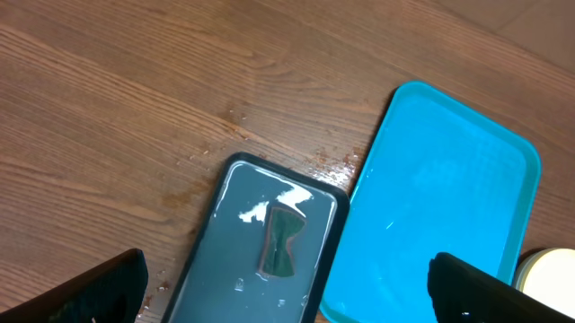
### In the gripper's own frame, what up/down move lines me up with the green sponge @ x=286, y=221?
down by 0.192 m

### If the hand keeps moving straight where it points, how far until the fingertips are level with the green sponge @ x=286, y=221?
~0.275 m

